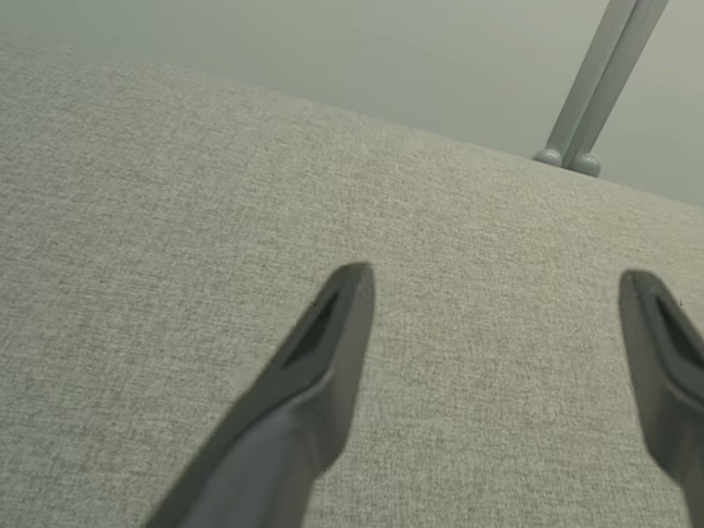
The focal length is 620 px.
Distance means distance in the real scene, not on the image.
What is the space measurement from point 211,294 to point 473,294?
107 mm

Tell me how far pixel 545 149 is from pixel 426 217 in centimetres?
47.4

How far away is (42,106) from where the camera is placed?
31.6 centimetres

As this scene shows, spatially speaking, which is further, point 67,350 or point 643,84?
point 643,84

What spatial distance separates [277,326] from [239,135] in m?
0.14

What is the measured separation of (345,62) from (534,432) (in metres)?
0.54

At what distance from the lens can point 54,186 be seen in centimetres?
27.2

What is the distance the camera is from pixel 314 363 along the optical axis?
0.09 m

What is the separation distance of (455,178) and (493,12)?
35.8cm

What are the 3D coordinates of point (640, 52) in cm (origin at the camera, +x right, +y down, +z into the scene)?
(31.5, -23.4, 64.4)

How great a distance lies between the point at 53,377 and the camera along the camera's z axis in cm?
20.4

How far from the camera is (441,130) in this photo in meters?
0.72

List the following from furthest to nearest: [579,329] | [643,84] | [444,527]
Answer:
[643,84], [579,329], [444,527]

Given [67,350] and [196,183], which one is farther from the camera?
[196,183]

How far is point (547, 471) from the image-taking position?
0.685ft

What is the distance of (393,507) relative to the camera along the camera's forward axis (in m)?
0.19

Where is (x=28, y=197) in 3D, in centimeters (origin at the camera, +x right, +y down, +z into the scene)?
(-12.0, -2.5, 26.2)

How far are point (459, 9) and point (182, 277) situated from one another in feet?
1.65

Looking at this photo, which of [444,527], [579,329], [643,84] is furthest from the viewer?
[643,84]

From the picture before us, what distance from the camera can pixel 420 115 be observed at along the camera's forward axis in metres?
0.71

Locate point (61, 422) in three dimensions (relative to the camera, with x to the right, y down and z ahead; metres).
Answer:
(-0.080, 0.045, 0.193)

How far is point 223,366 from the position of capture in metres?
0.22

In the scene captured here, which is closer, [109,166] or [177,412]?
[177,412]
